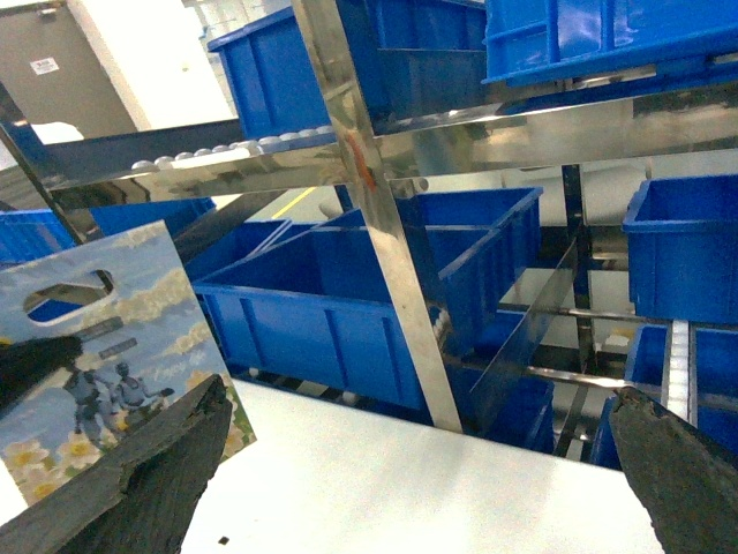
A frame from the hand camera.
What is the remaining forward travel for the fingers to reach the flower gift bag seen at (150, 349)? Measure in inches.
About 6.6 in, forward only.
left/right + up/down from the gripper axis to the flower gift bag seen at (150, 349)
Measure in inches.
To line the gripper up with the flower gift bag seen at (150, 349) in its own frame, it should move 6.4 in to the left and 4.8 in down.
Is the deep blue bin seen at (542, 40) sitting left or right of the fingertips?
The deep blue bin seen at (542, 40)? right.
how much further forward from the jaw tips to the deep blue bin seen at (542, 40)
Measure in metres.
The deep blue bin seen at (542, 40) is 0.223 m ahead.
